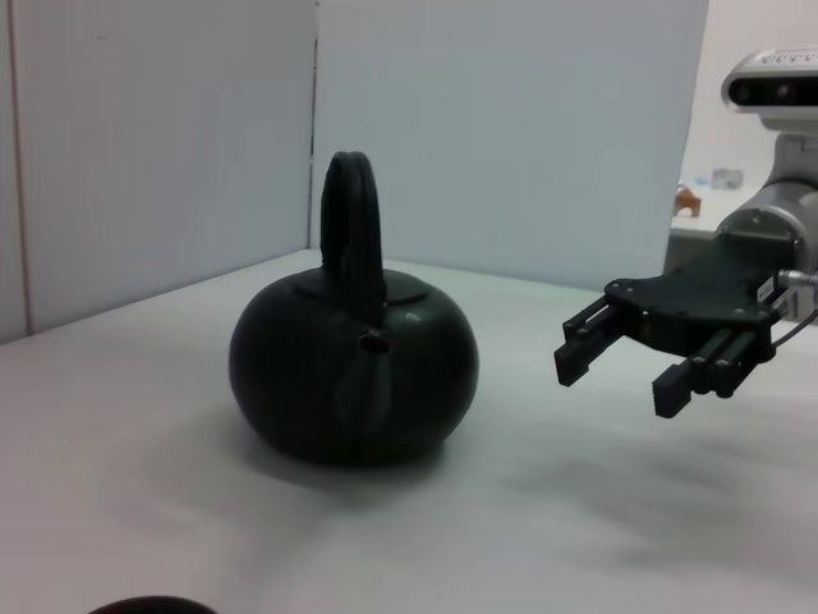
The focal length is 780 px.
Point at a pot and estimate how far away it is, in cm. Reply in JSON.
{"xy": [354, 371], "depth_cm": 33.8}
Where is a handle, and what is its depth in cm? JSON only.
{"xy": [352, 218], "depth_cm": 36.2}
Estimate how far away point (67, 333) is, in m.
0.572
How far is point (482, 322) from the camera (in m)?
0.669
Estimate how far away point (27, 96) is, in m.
0.523
